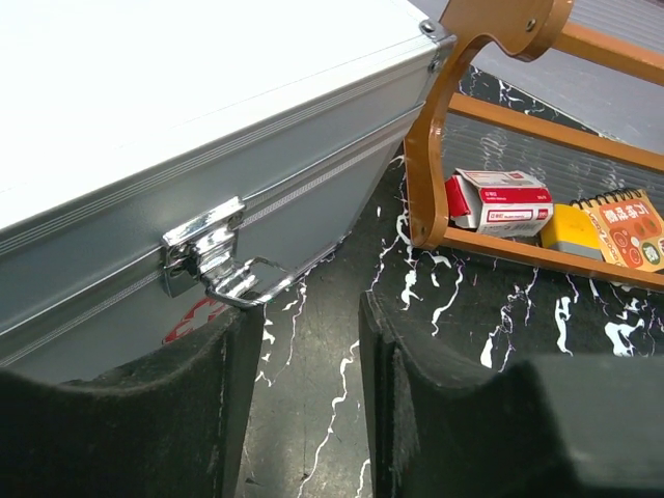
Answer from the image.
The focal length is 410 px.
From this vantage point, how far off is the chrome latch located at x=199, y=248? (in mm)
~127mm

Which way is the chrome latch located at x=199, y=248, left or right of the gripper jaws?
left

